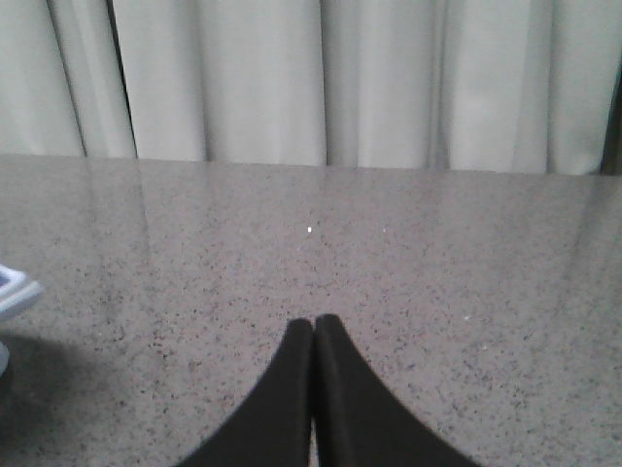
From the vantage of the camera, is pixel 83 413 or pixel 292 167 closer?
pixel 83 413

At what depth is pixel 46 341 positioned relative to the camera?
1.014ft

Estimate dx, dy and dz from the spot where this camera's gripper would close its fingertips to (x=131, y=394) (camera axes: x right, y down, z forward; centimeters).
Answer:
(-10.3, 6.4, 15.2)

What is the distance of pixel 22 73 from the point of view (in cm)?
63.3

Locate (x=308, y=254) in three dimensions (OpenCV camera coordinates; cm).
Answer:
(-0.5, 2.8, 42.0)

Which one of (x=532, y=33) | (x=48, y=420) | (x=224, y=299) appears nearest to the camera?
(x=48, y=420)

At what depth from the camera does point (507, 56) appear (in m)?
0.587

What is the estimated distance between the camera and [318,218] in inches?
19.41

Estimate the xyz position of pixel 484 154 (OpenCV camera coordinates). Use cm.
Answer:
(22.7, -9.2, 63.9)

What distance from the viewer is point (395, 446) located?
0.065 m

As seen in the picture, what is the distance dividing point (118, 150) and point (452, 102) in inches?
18.11

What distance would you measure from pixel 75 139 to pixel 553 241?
612mm

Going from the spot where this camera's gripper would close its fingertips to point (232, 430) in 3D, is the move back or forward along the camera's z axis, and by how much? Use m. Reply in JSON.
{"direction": "back", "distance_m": 0.047}

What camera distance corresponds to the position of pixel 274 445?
6.6 centimetres

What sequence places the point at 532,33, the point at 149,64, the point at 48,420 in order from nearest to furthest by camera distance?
the point at 48,420, the point at 532,33, the point at 149,64

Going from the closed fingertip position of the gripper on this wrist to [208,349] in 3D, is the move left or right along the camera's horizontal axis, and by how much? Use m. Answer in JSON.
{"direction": "left", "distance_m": 0.068}

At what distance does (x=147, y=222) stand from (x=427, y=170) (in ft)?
1.200

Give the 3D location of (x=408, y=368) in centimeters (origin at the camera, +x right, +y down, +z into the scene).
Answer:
(5.7, 8.8, 29.1)

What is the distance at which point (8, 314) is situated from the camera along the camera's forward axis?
21.1 centimetres

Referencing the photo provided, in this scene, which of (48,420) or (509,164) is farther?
(509,164)

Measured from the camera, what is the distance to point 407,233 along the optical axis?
0.464 metres

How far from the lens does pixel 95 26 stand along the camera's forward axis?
59.9 centimetres

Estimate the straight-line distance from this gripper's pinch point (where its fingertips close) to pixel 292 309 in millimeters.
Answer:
229

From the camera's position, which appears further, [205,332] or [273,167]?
[273,167]

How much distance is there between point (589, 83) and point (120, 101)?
1.993ft

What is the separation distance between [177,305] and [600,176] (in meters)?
0.558

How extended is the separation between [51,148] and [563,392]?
67.6cm
